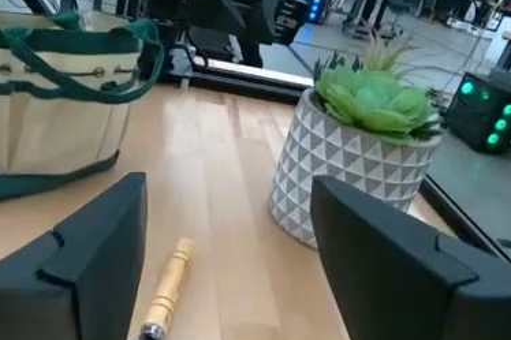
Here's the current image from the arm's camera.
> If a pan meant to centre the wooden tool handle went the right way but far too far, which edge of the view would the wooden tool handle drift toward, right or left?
right
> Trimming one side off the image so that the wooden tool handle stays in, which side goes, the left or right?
right
